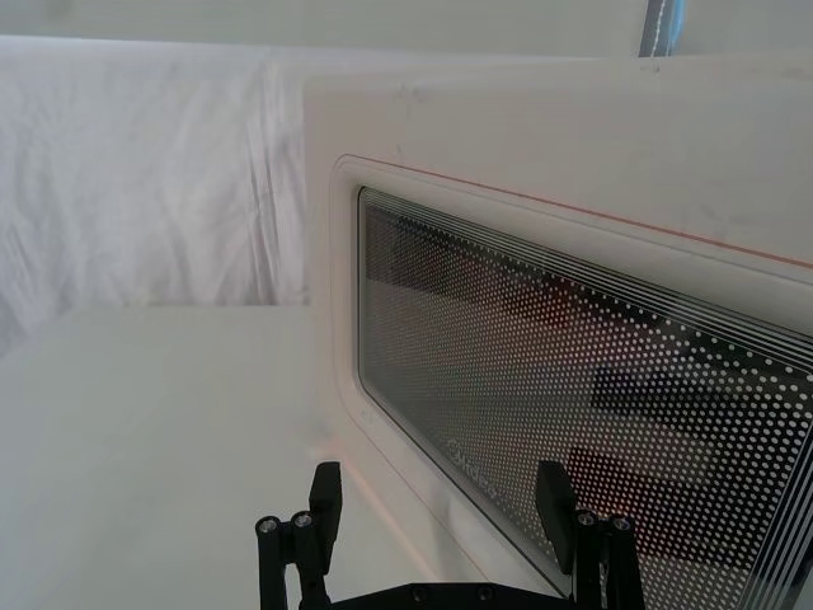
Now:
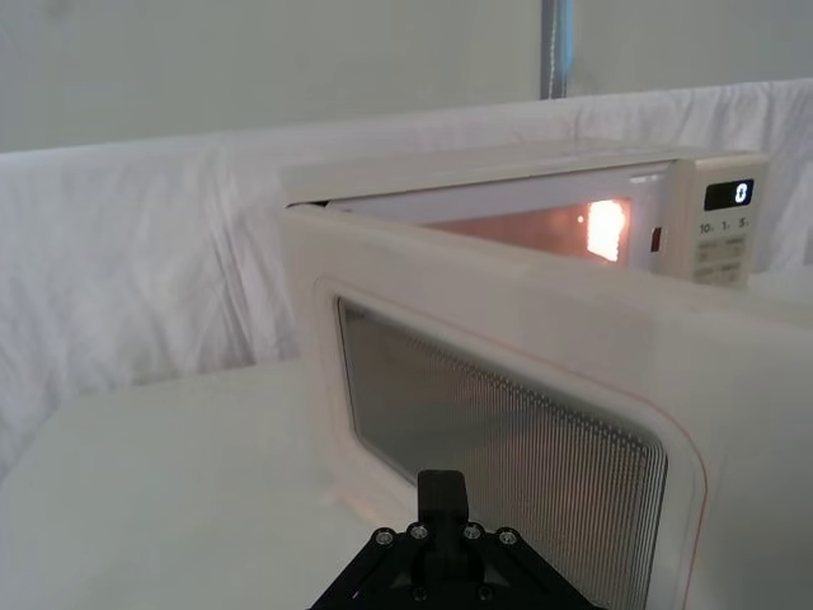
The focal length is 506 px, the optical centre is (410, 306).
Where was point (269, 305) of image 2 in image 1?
[301, 245]
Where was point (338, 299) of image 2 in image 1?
[360, 188]
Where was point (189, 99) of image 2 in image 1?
[256, 25]
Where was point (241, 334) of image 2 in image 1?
[267, 273]
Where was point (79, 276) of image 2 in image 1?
[108, 181]
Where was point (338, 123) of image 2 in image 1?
[405, 53]
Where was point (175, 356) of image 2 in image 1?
[195, 284]
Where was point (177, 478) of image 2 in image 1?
[158, 400]
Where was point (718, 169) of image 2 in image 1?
out of view
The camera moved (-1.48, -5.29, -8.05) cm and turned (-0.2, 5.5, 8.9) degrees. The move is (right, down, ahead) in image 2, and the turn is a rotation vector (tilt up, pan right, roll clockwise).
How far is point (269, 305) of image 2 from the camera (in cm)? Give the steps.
Same point in image 1: (301, 245)
Lens distortion: small
With the camera's turn undone = (301, 245) rotated by (0.2, -5.5, -8.9) degrees = (240, 263)
Shift in y = 263 − 305 = -42 px
Pixels from centre = 263 − 306 = -43 px
Depth = (focal length × move down − pixels from centre × move ahead) ÷ shift = (506 × (-5.29) − (-43) × (-8.05)) ÷ (-42) = (-2676.74 − 346.15) ÷ (-42) = -3022.89 ÷ (-42) = 72.0 cm
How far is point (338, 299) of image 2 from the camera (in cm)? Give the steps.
Same point in image 1: (360, 188)
Lens distortion: small
With the camera's turn undone = (360, 188) rotated by (0.2, -5.5, -8.9) degrees = (292, 197)
Shift in y = 197 − 299 = -102 px
Pixels from centre = 197 − 306 = -109 px
Depth = (focal length × move down − pixels from centre × move ahead) ÷ shift = (506 × (-5.29) − (-109) × (-8.05)) ÷ (-102) = (-2676.74 − 877.45) ÷ (-102) = -3554.19 ÷ (-102) = 34.8 cm
